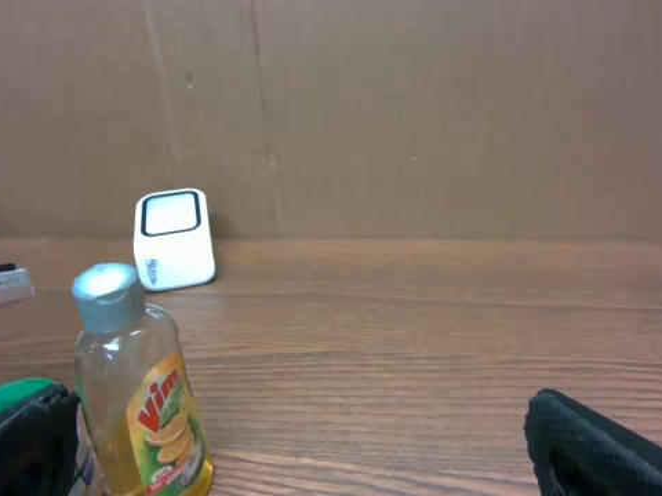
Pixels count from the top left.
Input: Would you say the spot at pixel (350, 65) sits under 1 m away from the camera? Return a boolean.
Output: True
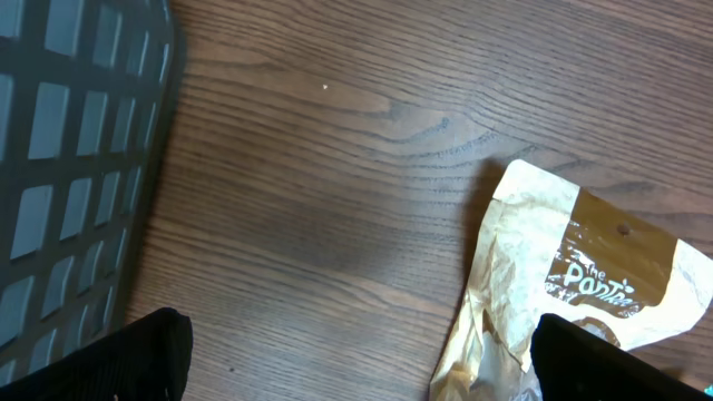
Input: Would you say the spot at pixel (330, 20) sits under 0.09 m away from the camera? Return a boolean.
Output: False
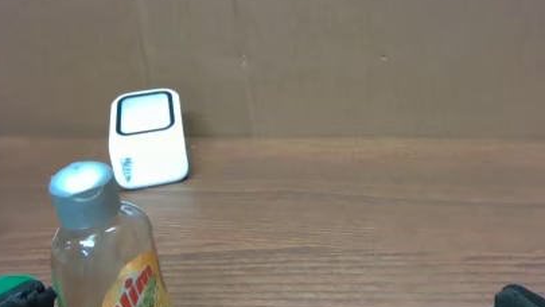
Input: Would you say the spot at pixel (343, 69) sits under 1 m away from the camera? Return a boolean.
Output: True
